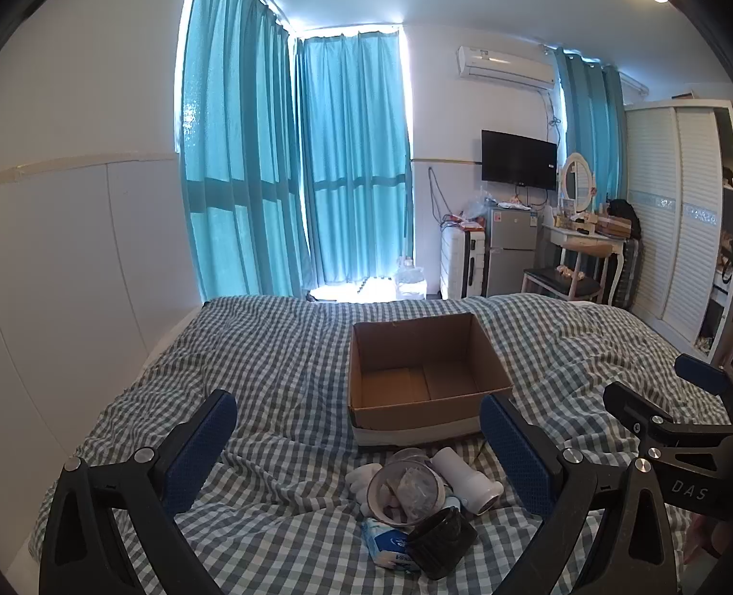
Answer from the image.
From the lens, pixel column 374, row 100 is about 83.2 inches away.
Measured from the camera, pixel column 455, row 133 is 82.3 inches away.
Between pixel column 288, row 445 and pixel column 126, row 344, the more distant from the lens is pixel column 126, row 344.
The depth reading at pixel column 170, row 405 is 17.0 inches.
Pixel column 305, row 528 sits 8.7 inches from the camera.
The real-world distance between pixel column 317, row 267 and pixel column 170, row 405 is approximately 88.8 inches.
